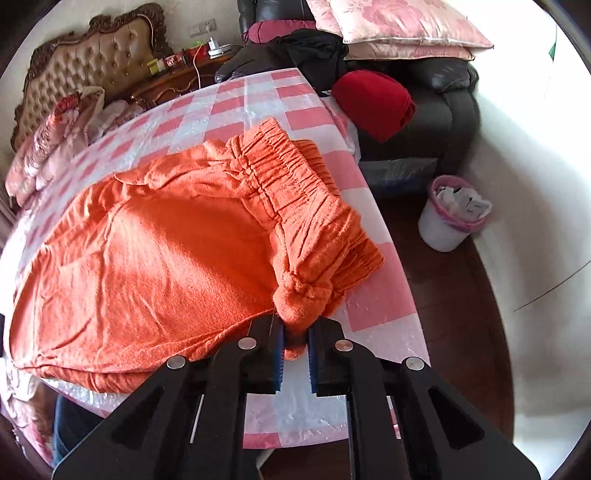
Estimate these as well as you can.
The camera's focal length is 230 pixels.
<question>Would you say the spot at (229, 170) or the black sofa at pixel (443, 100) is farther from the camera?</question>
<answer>The black sofa at pixel (443, 100).</answer>
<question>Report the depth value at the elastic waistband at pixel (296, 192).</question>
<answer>~5.6 in.</answer>
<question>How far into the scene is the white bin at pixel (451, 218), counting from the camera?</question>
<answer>~23.6 in.</answer>
